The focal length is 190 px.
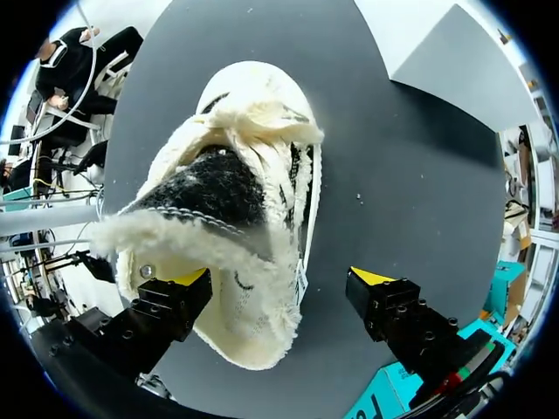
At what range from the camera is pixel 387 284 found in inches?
2.95

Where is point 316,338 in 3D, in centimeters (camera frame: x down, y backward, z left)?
(14.5, -16.3, -4.1)

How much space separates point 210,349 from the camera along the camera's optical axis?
0.17 metres

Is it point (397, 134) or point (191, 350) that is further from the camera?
point (191, 350)

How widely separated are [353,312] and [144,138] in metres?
0.30

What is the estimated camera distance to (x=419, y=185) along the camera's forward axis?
0.15 m

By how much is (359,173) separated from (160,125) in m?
0.21

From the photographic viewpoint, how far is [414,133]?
0.15 m

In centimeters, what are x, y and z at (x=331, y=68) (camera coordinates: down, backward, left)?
(-14.5, -14.8, -5.5)

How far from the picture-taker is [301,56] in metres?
0.15

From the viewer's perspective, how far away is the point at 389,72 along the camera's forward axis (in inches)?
5.40

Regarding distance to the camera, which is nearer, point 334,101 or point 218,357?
point 334,101

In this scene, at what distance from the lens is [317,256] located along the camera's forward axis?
15.8 cm

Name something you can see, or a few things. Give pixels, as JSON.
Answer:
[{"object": "shoe", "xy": [237, 218]}]

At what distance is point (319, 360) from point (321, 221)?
17.9 centimetres

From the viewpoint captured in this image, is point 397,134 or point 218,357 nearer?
point 397,134

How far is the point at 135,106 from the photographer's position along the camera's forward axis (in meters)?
0.16

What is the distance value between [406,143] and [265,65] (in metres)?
0.17
